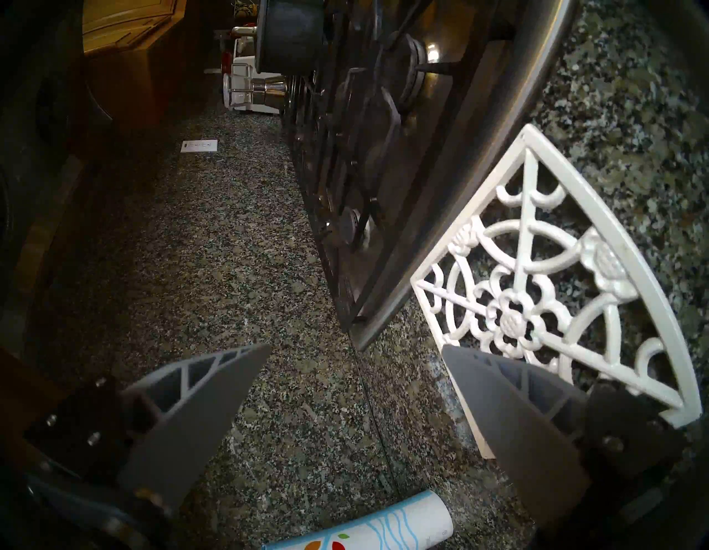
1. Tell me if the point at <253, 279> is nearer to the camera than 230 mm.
No
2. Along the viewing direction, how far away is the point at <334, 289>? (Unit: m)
0.496 m
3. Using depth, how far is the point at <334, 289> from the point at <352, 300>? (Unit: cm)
8.0 cm
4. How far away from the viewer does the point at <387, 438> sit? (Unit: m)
0.412 m
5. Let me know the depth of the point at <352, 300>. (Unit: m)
0.425 m
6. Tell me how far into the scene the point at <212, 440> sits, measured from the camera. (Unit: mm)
78 mm
